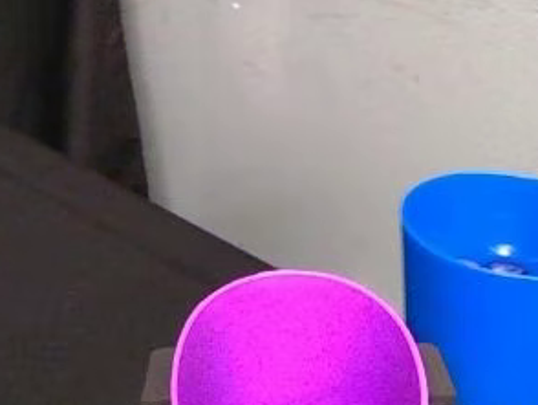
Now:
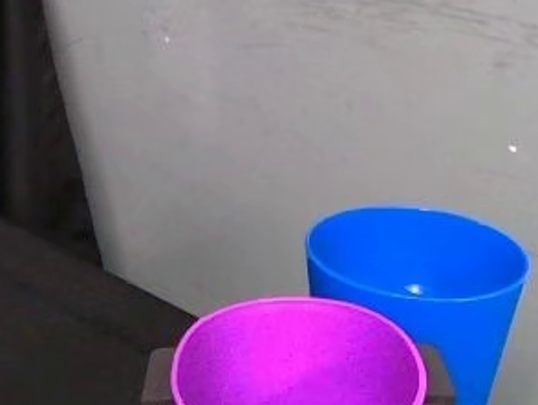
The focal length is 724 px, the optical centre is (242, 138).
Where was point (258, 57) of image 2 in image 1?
[328, 27]
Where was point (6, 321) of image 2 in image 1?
[87, 254]
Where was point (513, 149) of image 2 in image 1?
out of view
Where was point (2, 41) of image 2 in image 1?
out of view
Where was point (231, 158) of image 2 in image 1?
[290, 125]
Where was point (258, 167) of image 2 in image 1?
[317, 136]
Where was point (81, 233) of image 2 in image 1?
[134, 191]
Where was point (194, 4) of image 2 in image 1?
out of view
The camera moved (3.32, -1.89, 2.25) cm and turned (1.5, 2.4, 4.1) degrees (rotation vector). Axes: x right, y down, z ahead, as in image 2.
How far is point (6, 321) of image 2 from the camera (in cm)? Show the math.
Same point in image 1: (87, 254)
Lens distortion: small
With the camera's turn undone = (87, 254) rotated by (-1.5, -2.4, -4.1) degrees = (64, 287)
Parallax in x = 64 - 6 = 58 px
Pixels from centre = 64 - 242 = -178 px
Depth = (focal length × move right - pixels from centre × move ahead) / parallax = (724 × 3.32 - (-178) × 2.25) / 58 = (2403.68 - (-400.5)) / 58 = 2804.18 / 58 = 48.3 cm
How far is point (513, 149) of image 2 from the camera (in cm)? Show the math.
Same point in image 1: out of view, so can't triangulate
Estimated depth ≈ 58.0 cm
